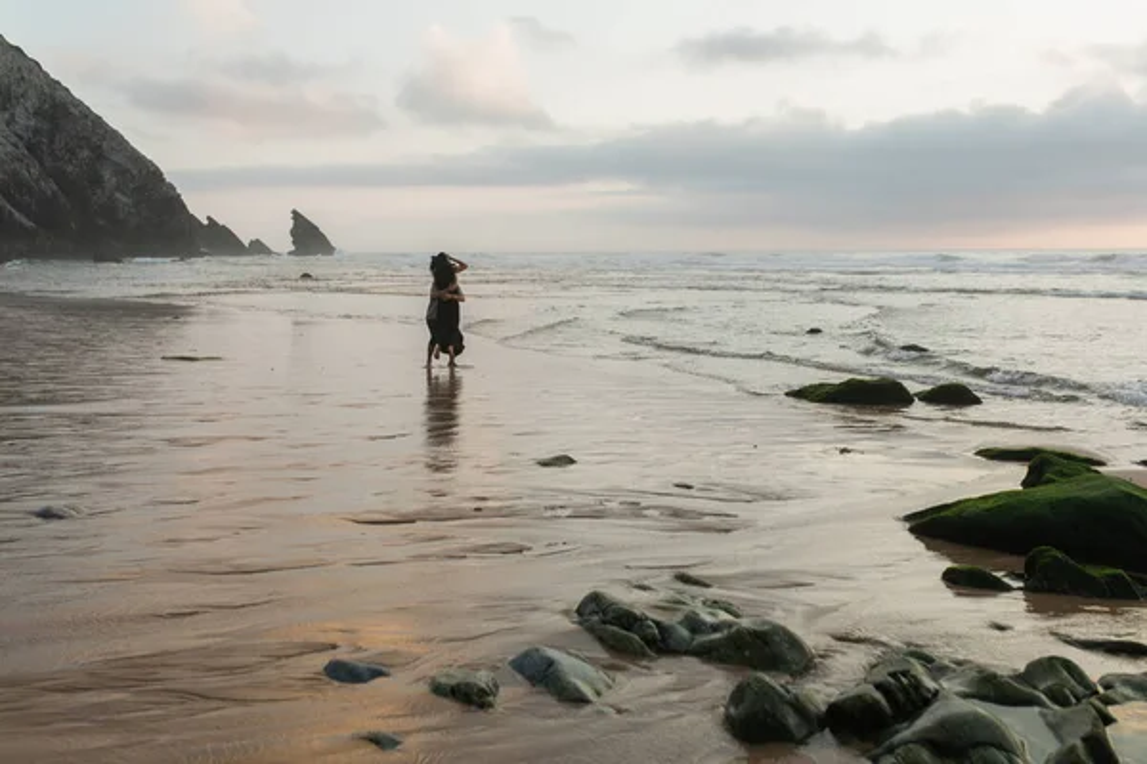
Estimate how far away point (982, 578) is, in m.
5.496
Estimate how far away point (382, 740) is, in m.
3.346
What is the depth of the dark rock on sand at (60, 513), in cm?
623.8
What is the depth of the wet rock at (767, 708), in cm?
355.7
